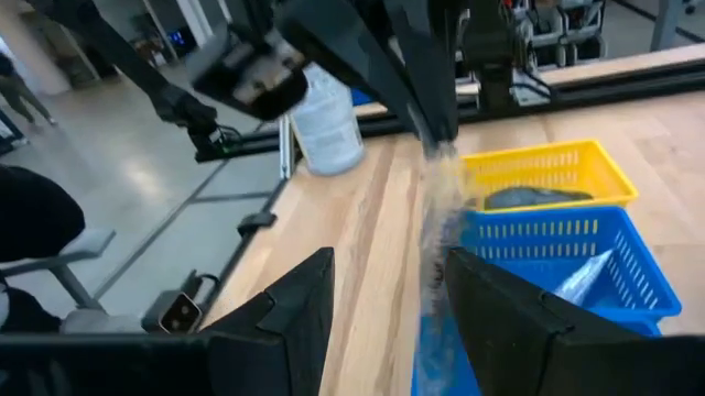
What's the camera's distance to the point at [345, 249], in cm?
44.8 cm

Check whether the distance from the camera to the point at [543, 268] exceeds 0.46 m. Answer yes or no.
no

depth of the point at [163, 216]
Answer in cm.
242.4 cm

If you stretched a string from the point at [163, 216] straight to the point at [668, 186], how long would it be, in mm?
2623 mm

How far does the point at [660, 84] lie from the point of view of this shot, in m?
0.528 m

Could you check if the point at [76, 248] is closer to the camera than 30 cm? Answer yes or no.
no

